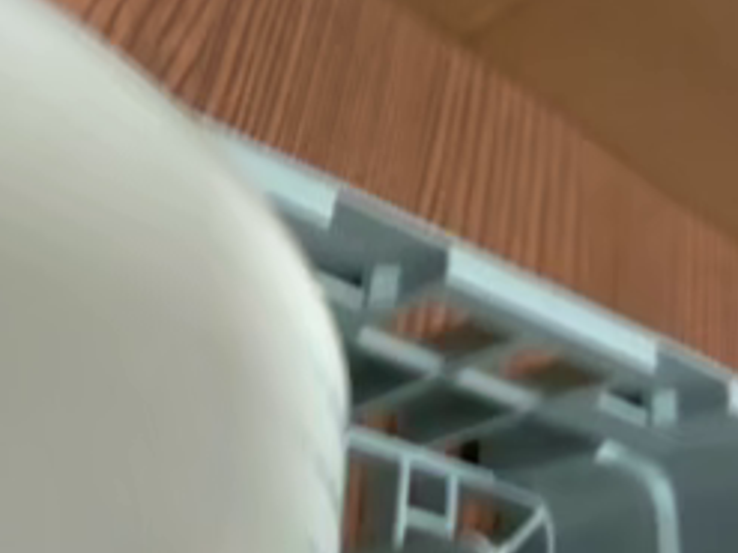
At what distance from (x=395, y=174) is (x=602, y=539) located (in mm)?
137

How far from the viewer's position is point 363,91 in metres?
0.344

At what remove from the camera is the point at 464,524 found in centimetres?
29.2

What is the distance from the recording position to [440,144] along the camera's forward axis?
1.181 feet

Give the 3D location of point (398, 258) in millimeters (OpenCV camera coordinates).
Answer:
(6, -4, 199)

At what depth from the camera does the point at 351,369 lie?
24.3 cm

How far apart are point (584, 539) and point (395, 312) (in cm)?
12.9

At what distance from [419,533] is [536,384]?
0.220 feet

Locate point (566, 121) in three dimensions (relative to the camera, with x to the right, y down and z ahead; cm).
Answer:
(8.1, -6.4, 41.3)

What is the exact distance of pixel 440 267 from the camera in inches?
7.76

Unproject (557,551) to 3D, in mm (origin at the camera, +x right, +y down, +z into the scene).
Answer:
(58, 86, 306)

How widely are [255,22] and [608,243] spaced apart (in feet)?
0.567

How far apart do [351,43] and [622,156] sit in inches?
5.68

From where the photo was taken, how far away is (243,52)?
314mm

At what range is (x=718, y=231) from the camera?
0.462m

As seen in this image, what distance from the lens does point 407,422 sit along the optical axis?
0.270 meters

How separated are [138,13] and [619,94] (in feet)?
0.654

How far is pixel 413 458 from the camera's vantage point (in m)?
0.284
